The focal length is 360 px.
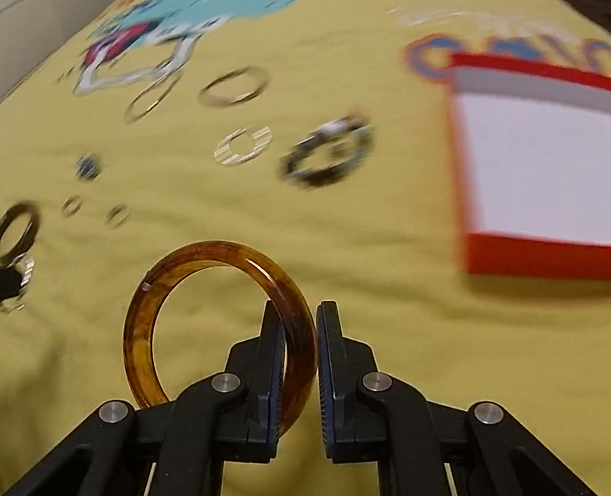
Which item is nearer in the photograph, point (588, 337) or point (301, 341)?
point (301, 341)

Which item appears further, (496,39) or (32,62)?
(32,62)

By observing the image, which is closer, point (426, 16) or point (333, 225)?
point (333, 225)

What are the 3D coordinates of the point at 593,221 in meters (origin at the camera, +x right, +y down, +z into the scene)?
(0.204, -0.014, 0.198)

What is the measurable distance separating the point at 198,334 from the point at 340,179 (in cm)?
14.0

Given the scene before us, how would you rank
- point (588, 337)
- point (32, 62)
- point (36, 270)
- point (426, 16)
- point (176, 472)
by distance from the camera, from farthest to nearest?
point (32, 62), point (426, 16), point (36, 270), point (588, 337), point (176, 472)

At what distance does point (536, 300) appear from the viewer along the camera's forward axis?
7.02 inches

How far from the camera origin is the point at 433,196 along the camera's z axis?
231 millimetres

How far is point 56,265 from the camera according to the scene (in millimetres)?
255

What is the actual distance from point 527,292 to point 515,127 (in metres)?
0.157

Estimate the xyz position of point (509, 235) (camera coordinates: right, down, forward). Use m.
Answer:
(0.103, -0.004, 0.164)

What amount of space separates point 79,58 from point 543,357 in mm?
893

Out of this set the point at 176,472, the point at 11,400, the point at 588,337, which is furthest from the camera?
the point at 11,400

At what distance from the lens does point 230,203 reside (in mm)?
255

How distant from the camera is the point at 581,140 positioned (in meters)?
0.241

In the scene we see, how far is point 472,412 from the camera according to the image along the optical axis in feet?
0.220

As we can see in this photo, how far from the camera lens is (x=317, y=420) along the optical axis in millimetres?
161

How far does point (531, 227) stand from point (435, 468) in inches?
8.10

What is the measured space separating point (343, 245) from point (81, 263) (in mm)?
204

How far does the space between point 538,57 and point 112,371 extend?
0.502 metres

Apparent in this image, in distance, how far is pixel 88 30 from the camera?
787 mm

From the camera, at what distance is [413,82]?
1.032 feet

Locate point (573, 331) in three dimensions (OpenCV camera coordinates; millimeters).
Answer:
(151, 51, 162)
